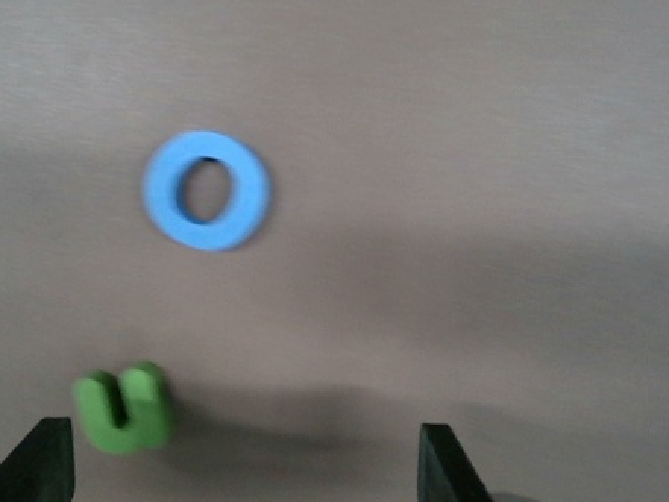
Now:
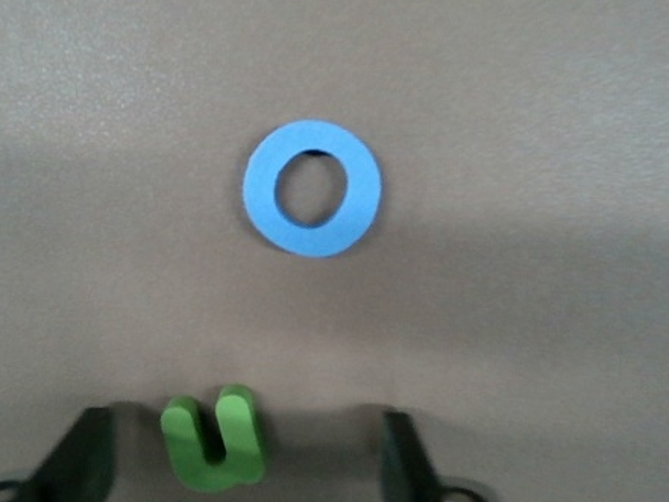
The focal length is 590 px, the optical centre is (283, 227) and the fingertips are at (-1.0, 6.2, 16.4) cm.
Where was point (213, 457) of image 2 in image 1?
[120, 423]
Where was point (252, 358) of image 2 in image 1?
[158, 339]
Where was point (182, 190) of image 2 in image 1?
[96, 189]
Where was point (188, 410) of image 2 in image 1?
[99, 381]
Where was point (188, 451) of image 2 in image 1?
[96, 417]
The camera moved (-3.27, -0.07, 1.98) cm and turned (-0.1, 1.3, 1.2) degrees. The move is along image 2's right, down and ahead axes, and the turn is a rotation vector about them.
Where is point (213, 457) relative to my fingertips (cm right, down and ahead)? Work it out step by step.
In image 1: (120, 423)
Lens distortion: small
Without the rotation = (120, 423) rotated by (0.1, -1.3, -1.2) degrees = (110, 427)
Parallax in x = 110 - 213 = -103 px
Pixels from centre = 110 - 283 = -173 px
Depth = (focal length * move right - pixels from centre * move ahead) / parallax = (590 * (-3.27) - (-173) * 1.98) / (-103) = (-1929.3 - (-342.54)) / (-103) = -1586.76 / (-103) = 15.4 cm
Right of the camera = (x - centre x) * depth / focal length = (213 - 283) * 15.4 / 590 = -1.8 cm
Down from the camera = (y - centre y) * depth / focal length = (457 - 227) * 15.4 / 590 = 6.0 cm
From the fingertips = (right, down, depth) - fingertips = (-1.8, 6.0, 15.4) - (-1.0, 6.2, 16.4) = (-0.8, -0.2, -1.0) cm
Would the fingertips close on that exact spot? yes
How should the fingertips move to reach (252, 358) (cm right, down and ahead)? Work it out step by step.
In image 1: (158, 339)
Lens distortion: small
Without the rotation = (158, 339) rotated by (0.1, -1.3, -1.2) degrees = (146, 341)
Parallax in x = 146 - 252 = -106 px
Pixels from centre = 146 - 283 = -137 px
Depth = (focal length * move right - pixels from centre * move ahead) / parallax = (590 * (-3.27) - (-137) * 1.98) / (-106) = (-1929.3 - (-271.26)) / (-106) = -1658.04 / (-106) = 15.6 cm
Right of the camera = (x - centre x) * depth / focal length = (252 - 283) * 15.6 / 590 = -0.8 cm
Down from the camera = (y - centre y) * depth / focal length = (358 - 227) * 15.6 / 590 = 3.5 cm
From the fingertips = (right, down, depth) - fingertips = (-0.8, 3.5, 15.6) - (-1.0, 6.2, 16.4) = (0.2, -2.7, -0.8) cm
Would the fingertips close on that exact spot? no
